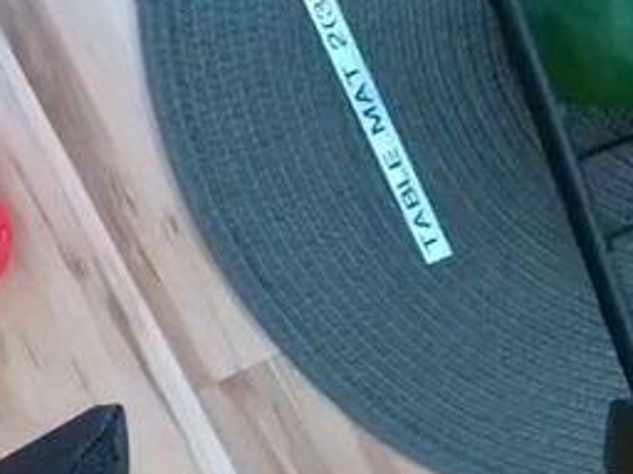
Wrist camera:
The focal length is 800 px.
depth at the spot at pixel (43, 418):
285 mm
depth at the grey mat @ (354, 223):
274 mm
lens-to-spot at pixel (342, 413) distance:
285 mm
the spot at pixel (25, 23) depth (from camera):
265 mm
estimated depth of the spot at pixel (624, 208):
274 mm
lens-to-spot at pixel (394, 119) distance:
269 mm
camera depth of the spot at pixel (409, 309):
278 mm
